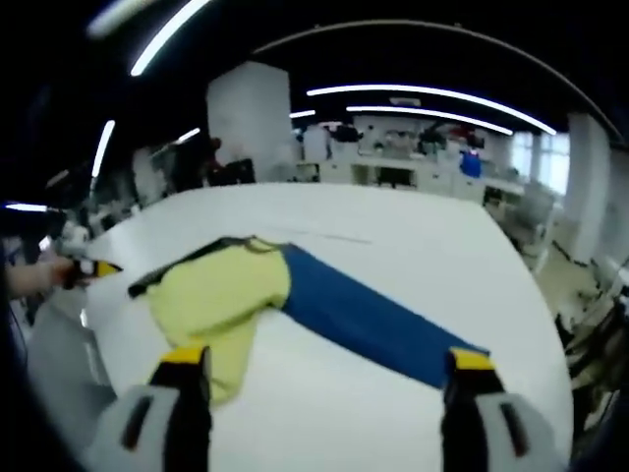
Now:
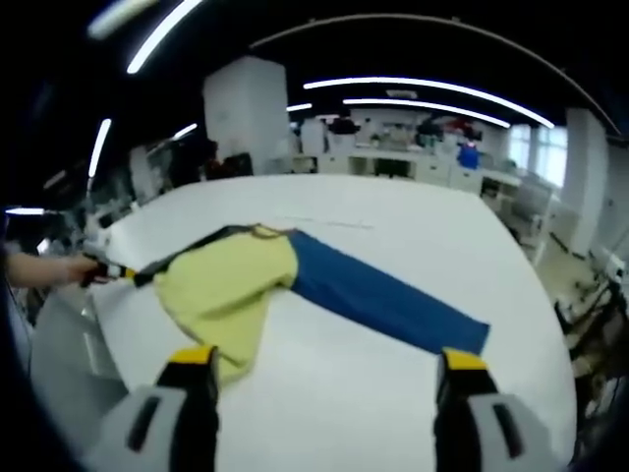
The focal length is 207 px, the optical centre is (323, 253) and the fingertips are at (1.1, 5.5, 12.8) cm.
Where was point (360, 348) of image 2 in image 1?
[349, 376]
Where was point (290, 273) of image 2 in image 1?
[282, 292]
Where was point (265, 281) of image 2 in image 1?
[256, 300]
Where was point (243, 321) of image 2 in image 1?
[232, 342]
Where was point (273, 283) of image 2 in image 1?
[264, 302]
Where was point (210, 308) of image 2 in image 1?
[201, 326]
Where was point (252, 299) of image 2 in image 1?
[241, 319]
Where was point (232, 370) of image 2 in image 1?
[221, 393]
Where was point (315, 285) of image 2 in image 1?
[307, 306]
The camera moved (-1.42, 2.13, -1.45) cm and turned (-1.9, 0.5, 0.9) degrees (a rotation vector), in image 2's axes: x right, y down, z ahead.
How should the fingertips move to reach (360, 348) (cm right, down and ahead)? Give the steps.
Same point in image 1: (349, 376)
Lens distortion: too large to triangulate
Depth by eye ≈ 23.2 cm
Right of the camera ≈ 4.5 cm
Down from the camera ≈ 11.6 cm
From the fingertips = (right, down, depth) - fingertips = (4.5, 11.6, 23.2) - (1.1, 5.5, 12.8) = (3.4, 6.1, 10.4) cm
Between the fingers? no
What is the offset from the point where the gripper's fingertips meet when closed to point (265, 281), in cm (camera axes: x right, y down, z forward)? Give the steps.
Same point in image 1: (256, 300)
Lens distortion: too large to triangulate
Depth by eye ≈ 32.3 cm
Right of the camera ≈ -9.4 cm
Down from the camera ≈ 4.5 cm
From the fingertips = (right, down, depth) - fingertips = (-9.4, 4.5, 32.3) - (1.1, 5.5, 12.8) = (-10.5, -1.0, 19.5) cm
Between the fingers? no
